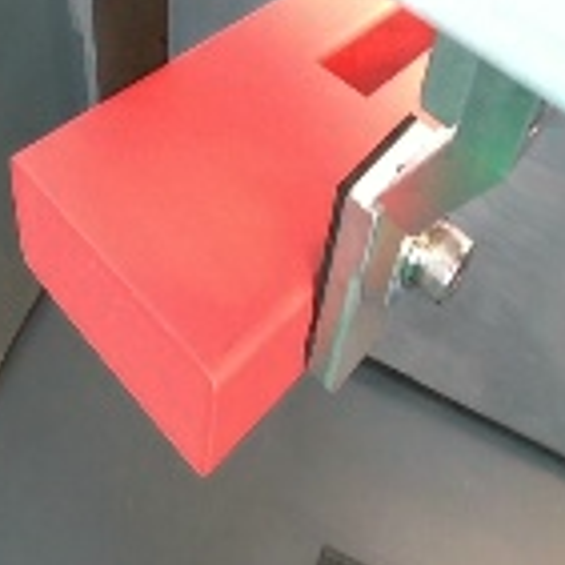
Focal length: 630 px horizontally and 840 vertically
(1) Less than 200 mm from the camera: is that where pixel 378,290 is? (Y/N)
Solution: Y.
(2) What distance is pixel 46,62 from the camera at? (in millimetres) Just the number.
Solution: 413
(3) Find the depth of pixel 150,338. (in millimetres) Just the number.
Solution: 120
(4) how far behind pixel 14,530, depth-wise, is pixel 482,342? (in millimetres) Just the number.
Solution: 97
